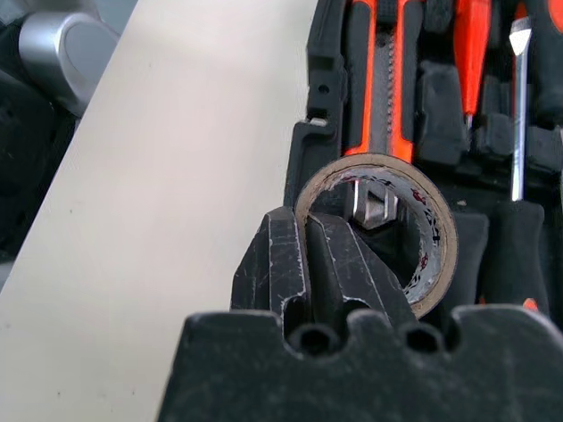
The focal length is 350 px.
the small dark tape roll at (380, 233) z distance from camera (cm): 13.5
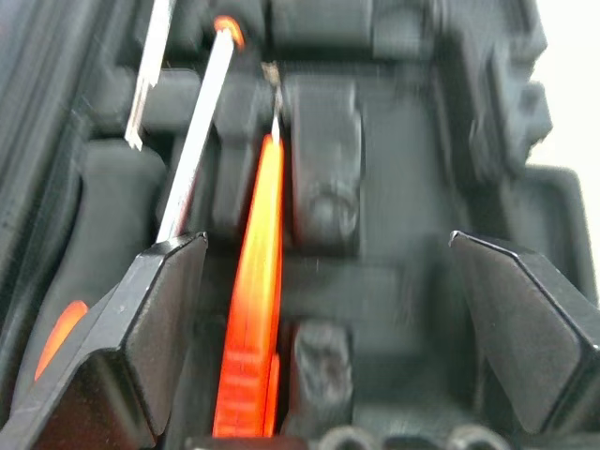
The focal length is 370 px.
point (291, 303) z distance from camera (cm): 10.1
